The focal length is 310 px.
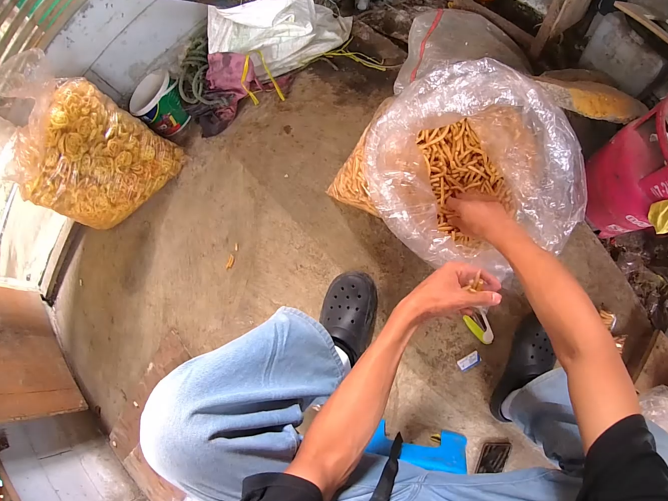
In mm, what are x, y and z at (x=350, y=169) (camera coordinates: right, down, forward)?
(32, -173, 647)

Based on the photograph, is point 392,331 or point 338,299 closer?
point 392,331

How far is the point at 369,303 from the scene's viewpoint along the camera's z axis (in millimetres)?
642

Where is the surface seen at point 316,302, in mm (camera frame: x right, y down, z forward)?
(-45, 124, 737)

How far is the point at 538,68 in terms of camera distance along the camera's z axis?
701mm

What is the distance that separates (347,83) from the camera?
2.679ft

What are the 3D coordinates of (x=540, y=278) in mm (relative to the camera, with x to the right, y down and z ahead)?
(250, 36, 314)

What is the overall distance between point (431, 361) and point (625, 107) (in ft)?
2.437

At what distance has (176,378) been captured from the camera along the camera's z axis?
0.281 meters

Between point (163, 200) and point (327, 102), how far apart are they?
0.622 meters

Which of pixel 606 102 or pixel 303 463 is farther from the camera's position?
pixel 606 102

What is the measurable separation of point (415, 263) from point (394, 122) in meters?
0.362

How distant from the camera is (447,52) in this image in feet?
1.950

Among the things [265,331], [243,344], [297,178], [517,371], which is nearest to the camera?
[243,344]

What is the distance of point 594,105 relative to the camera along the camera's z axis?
1.309 feet

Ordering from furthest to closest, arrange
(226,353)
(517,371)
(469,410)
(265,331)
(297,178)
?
(297,178) → (469,410) → (517,371) → (265,331) → (226,353)

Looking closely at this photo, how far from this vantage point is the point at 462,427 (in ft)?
1.980

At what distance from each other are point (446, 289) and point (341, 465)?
268 mm

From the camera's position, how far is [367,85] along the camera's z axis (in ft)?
2.622

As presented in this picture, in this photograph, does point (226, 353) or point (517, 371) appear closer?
point (226, 353)

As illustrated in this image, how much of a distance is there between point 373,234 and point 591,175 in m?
0.563

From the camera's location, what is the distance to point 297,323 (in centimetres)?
51.6

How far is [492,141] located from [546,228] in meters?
0.194
